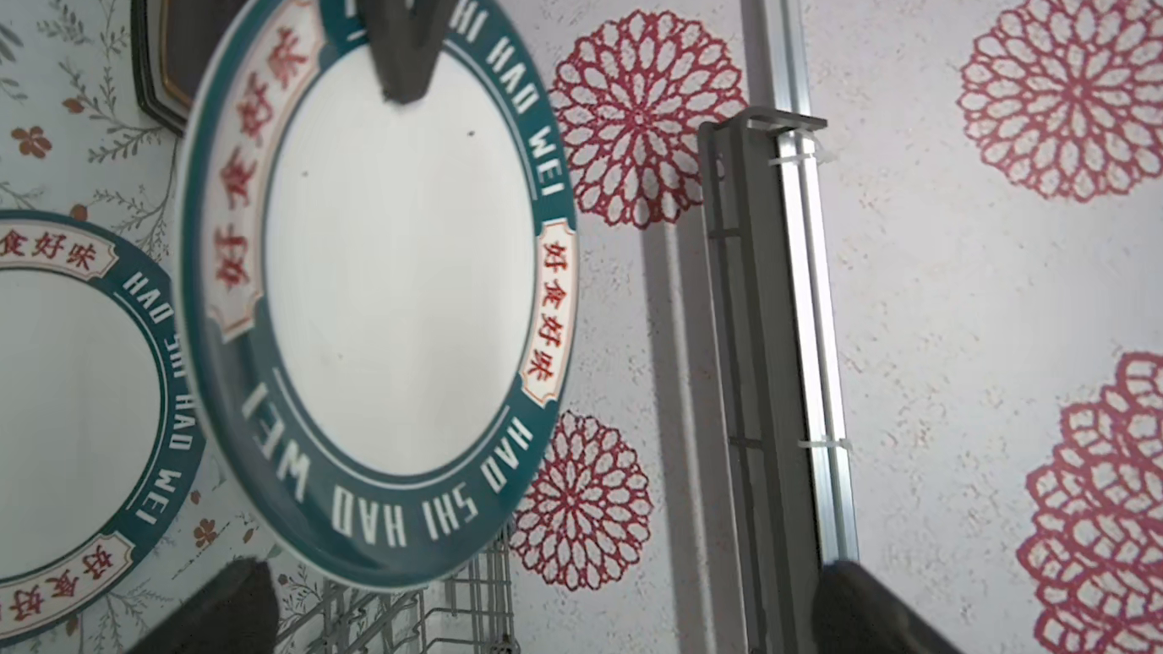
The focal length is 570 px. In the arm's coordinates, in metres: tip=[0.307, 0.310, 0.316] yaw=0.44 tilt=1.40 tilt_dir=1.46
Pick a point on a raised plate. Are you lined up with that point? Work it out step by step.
Raised plate: pixel (400, 266)
Where the gripper would land if lowered straight down: left of the picture
Error right in the picture ≈ 0.035 m
Error up in the picture ≈ 0.092 m
Picture right, in the arm's axes = (cos(yaw), sin(yaw)) = (cos(0.44), sin(0.44)) = (0.905, 0.426)
Picture up, in the arm's axes = (-sin(yaw), cos(yaw)) = (-0.426, 0.905)
Move = error right × picture right + error up × picture up = 0.035 × (0.905, 0.426) + 0.092 × (-0.426, 0.905) = (-0.008, 0.098) m
Goal = tip + move = (0.307, 0.310) + (-0.008, 0.098) = (0.299, 0.408) m
Length of the move = √((-0.008)² + 0.098²) = 0.098 m
Lined up (within 0.02 m)? 0.098 ≥ 0.02, so no
